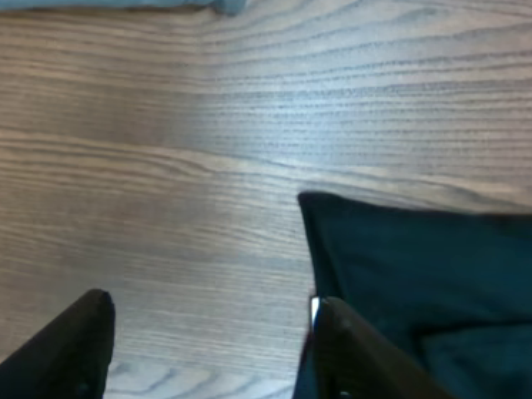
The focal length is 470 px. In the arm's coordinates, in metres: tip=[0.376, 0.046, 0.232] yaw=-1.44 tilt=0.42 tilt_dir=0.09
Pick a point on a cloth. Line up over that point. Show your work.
Cloth: at (521, 299)
Going straight down, the gripper lands at: (209, 185)
Gap right in the image ≈ 0.224 m
Gap up in the image ≈ -0.080 m
Image right, in the arm's axes = (cos(yaw), sin(yaw)) = (cos(-1.44), sin(-1.44)) = (0.130, -0.991)
Image up, in the arm's axes = (-sin(yaw), cos(yaw)) = (0.991, 0.130)
Move = gap right × image right + gap up × image up = 0.224 × (0.130, -0.991) + (-0.080) × (0.991, 0.130) = (-0.050, -0.232) m
New position = tip + move = (0.376, 0.046) + (-0.050, -0.232) = (0.326, -0.186) m
Distance to move = √((-0.050)² + (-0.232)²) = 0.237 m
Lined up before moving (within 0.02 m)? 0.237 ≥ 0.02, so no
